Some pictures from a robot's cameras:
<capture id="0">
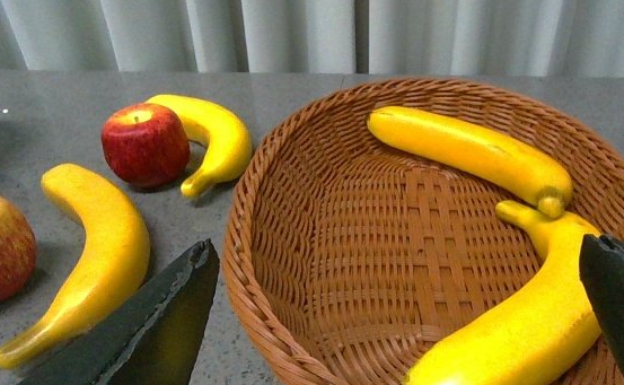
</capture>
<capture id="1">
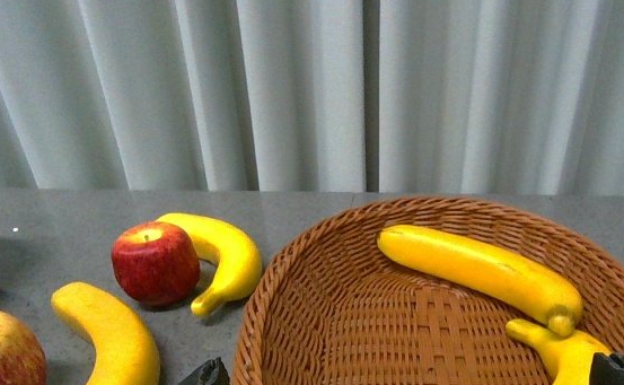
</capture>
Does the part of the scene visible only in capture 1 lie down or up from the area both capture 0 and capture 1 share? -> up
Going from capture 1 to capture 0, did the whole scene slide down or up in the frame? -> up
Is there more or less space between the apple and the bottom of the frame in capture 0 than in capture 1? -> more
